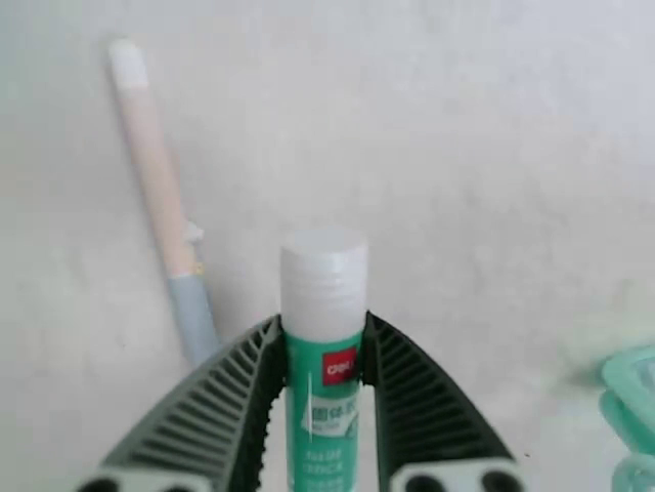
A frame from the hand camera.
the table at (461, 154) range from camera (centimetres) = 19.3
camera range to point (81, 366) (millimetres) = 210
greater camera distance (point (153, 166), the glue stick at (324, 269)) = point (153, 166)
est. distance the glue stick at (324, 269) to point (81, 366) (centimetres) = 15.5
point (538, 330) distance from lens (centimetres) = 21.2
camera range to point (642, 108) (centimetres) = 19.0
